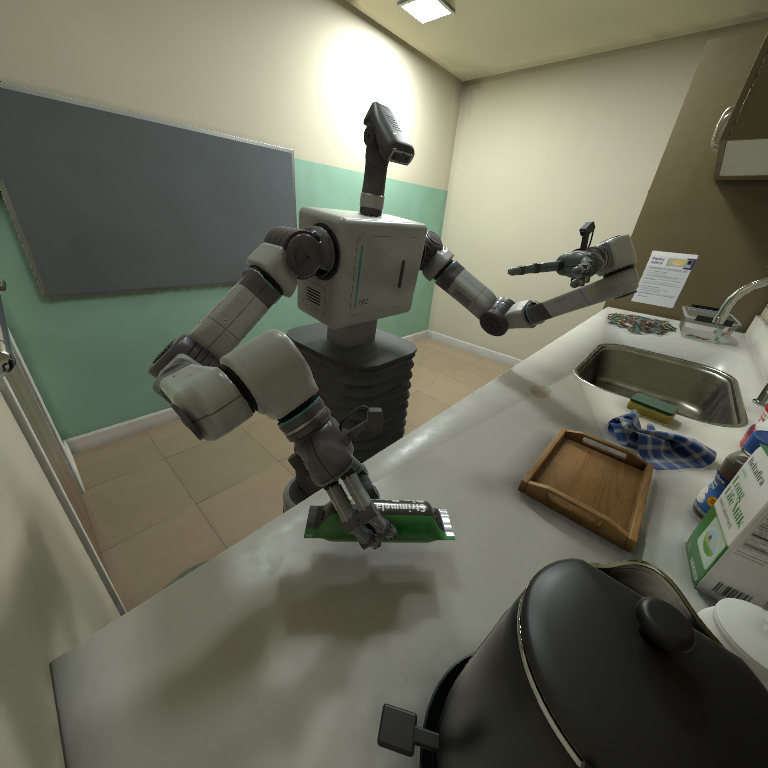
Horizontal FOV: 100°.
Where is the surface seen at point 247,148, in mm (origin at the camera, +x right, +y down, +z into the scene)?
(-802, -1384, 1887)

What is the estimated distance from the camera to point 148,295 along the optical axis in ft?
5.924

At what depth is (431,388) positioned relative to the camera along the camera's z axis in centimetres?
286.0

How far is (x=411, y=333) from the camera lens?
12.628 feet

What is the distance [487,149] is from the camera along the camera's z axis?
3.023 metres

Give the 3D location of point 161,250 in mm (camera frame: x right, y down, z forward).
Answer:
(-1221, -732, 1761)

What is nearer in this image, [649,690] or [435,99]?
[649,690]

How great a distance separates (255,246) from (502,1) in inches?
81.45

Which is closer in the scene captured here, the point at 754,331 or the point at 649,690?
the point at 649,690

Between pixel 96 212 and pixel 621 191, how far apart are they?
340.5 centimetres

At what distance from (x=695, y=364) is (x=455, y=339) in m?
2.655

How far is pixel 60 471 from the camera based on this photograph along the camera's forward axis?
111.5 centimetres

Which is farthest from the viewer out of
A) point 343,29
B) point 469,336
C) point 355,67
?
point 469,336

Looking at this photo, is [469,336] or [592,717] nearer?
[592,717]

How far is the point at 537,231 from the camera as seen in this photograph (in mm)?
2942

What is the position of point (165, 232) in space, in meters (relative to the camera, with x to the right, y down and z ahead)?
(-1.188, -0.824, 1.746)

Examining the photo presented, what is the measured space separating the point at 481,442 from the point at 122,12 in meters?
2.286

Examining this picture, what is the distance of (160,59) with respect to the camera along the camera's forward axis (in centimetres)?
151.3

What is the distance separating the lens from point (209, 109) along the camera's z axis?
1712 millimetres

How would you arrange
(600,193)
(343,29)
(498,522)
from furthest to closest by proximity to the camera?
(600,193)
(343,29)
(498,522)

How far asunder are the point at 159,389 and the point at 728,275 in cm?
261.0

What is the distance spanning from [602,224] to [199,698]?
3.420 meters

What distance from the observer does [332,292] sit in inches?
32.35
